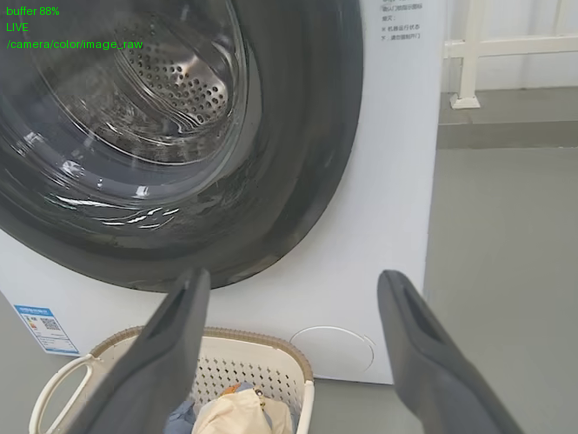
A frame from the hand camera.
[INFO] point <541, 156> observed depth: 112.1 cm
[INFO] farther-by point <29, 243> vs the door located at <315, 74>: 17.5 cm
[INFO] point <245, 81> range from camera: 38.3 cm
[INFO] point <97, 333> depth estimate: 63.3 cm
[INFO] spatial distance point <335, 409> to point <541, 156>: 90.4 cm
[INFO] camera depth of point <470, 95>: 126.2 cm
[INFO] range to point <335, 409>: 58.5 cm
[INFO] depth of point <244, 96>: 39.4 cm
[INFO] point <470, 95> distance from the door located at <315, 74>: 109.2 cm
